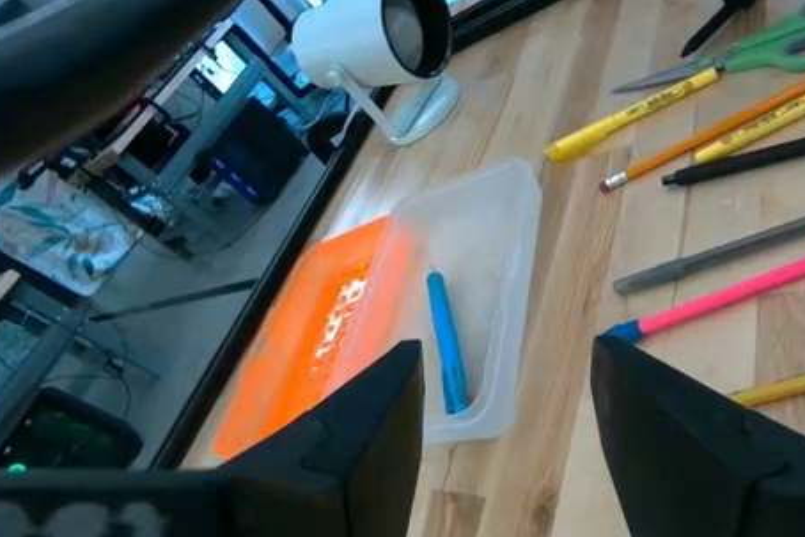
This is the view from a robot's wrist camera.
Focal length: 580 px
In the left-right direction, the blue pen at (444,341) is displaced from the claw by 2 cm to the left.
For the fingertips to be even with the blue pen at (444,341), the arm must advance 25 cm.
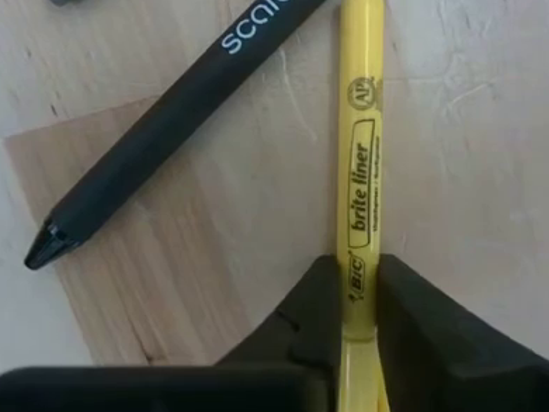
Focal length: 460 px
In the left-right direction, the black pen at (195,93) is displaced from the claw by 3 cm to the left.
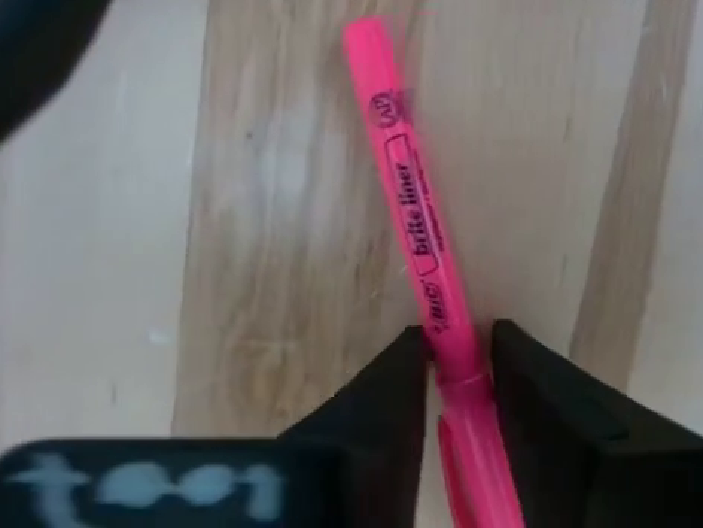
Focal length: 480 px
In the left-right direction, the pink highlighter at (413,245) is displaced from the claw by 1 cm to the left.
